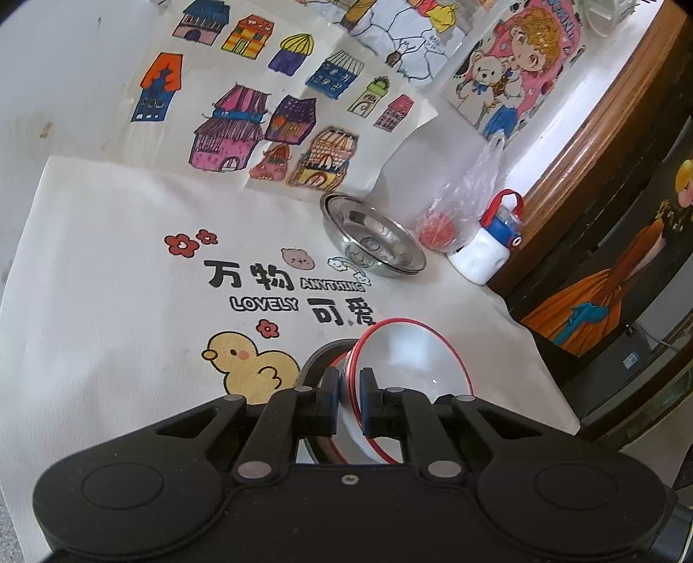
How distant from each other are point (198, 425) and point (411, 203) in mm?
563

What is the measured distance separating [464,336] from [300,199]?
11.89 inches

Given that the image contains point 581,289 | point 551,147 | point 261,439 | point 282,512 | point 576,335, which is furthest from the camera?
point 576,335

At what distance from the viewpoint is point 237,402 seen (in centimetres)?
9.0

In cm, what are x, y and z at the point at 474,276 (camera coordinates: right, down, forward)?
(24.8, -4.4, 61.1)

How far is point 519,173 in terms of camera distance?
2.071 feet

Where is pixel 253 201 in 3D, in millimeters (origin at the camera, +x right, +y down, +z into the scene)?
(-117, -118, 370)

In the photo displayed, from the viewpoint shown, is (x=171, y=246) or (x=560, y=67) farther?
(x=560, y=67)

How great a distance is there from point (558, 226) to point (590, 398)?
1.557m

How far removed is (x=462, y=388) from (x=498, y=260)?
0.483 meters

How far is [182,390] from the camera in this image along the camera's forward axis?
0.174 m

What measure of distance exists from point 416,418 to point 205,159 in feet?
1.208

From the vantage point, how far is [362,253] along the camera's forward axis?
37.8cm

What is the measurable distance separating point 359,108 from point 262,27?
0.175 metres

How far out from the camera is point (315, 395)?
10.9 cm

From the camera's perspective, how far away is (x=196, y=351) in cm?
19.9

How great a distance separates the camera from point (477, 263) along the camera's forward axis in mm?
594

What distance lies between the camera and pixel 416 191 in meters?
0.557

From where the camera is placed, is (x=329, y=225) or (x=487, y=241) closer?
(x=329, y=225)

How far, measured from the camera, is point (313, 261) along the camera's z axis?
1.165 ft

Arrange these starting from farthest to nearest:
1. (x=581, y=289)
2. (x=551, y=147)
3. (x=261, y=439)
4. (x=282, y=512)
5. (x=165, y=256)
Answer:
1. (x=581, y=289)
2. (x=551, y=147)
3. (x=165, y=256)
4. (x=261, y=439)
5. (x=282, y=512)

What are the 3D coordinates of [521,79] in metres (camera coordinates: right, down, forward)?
(0.314, -0.400, 0.428)

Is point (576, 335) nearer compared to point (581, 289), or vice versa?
point (581, 289)
